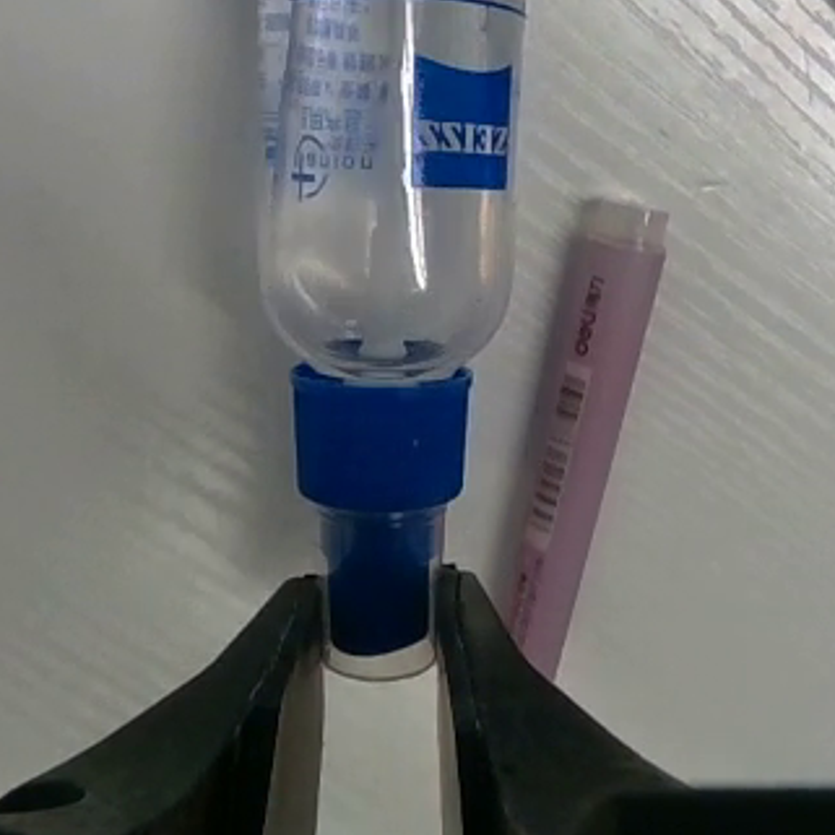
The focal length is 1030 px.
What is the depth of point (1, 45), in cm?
13.6
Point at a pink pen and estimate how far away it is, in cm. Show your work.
Pixel: (612, 274)
Edge pixels: (534, 426), (615, 447)
Apparent size = √((615 − 534)² + (447 − 426)²) = 84 px
True size ≈ 1.2 cm
Depth = focal length × true size / apparent size = 1030 × 1.2 / 84 = 14.7 cm
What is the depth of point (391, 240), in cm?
11.9
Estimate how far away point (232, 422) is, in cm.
15.6
